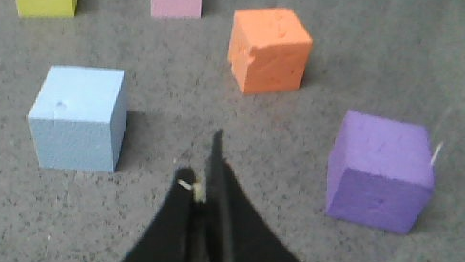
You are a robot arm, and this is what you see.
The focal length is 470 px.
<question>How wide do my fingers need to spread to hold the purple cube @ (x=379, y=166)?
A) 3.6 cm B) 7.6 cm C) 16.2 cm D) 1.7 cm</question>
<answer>B</answer>
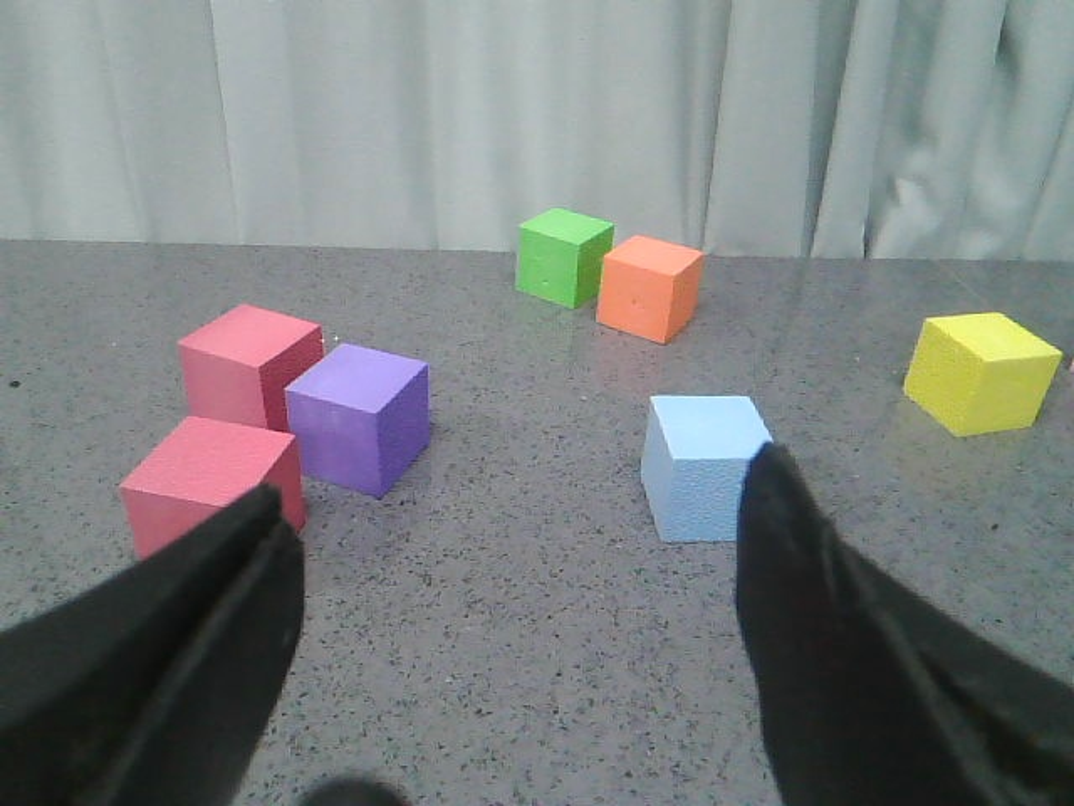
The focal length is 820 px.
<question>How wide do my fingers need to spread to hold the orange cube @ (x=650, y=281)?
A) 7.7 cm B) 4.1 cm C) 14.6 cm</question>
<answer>A</answer>
